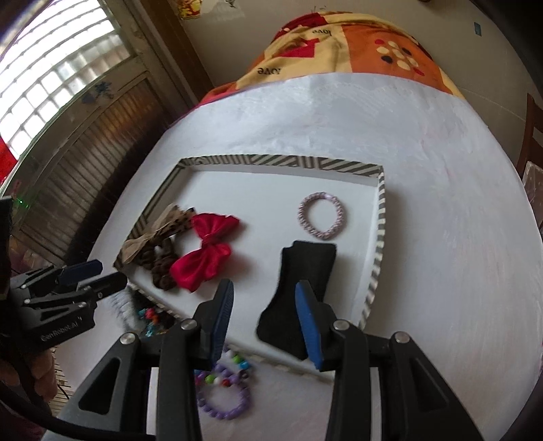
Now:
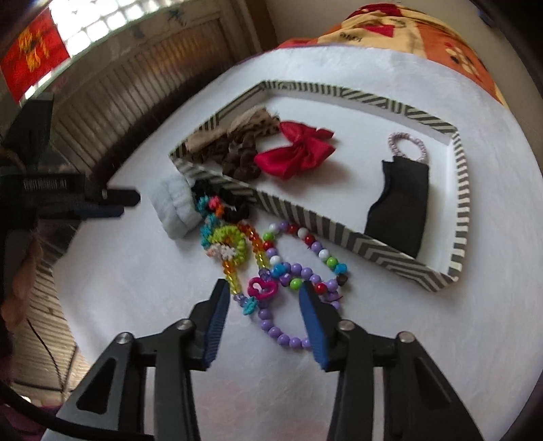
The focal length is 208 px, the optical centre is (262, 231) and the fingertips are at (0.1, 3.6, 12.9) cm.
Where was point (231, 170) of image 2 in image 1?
[158, 280]
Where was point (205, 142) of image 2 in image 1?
[134, 253]
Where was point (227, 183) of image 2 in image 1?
[152, 300]
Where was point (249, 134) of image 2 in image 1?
[168, 237]
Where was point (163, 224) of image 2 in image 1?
[121, 330]
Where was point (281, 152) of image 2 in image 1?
[190, 260]
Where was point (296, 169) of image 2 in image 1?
[202, 278]
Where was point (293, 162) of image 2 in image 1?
[198, 271]
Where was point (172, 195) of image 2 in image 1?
[121, 308]
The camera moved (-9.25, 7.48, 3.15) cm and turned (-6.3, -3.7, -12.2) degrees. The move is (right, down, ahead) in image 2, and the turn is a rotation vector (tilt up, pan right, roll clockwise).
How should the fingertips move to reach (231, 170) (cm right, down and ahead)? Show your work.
Same point in image 1: (158, 280)
Lens distortion: too large to triangulate
Depth ≈ 21.8 cm
Right of the camera ≈ -3.3 cm
Down from the camera ≈ -6.7 cm
From the fingertips = (right, down, depth) - fingertips = (-3.3, -6.7, 21.8) - (0.1, 3.6, 12.9) = (-3.4, -10.3, 8.9) cm
Would the fingertips close on that exact spot? no
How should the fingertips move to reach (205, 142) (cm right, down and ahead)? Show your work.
Same point in image 1: (134, 253)
Lens distortion: too large to triangulate
Depth ≈ 23.1 cm
Right of the camera ≈ -7.0 cm
Down from the camera ≈ -11.0 cm
From the fingertips = (right, down, depth) - fingertips = (-7.0, -11.0, 23.1) - (0.1, 3.6, 12.9) = (-7.1, -14.6, 10.2) cm
Would the fingertips close on that exact spot? no
